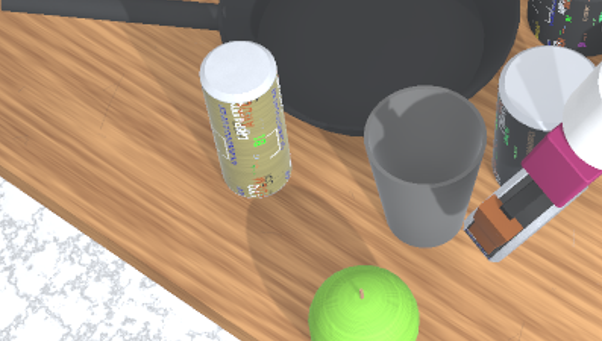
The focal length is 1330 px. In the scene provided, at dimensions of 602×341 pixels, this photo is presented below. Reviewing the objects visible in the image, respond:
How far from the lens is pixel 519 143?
0.928 m

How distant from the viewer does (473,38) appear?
1074 millimetres

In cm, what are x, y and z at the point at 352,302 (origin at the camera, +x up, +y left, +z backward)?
(-8.8, -3.4, -88.3)

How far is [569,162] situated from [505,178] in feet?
0.832

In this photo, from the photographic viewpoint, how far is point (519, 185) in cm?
82.6

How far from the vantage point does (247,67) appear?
913 millimetres

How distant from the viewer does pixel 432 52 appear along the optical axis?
107.0cm

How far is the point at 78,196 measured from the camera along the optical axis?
1.027 m

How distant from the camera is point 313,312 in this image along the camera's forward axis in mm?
900

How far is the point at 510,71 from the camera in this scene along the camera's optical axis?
92.4cm

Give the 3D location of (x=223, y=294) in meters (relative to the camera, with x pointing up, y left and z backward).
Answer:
(-0.090, 0.056, -0.972)
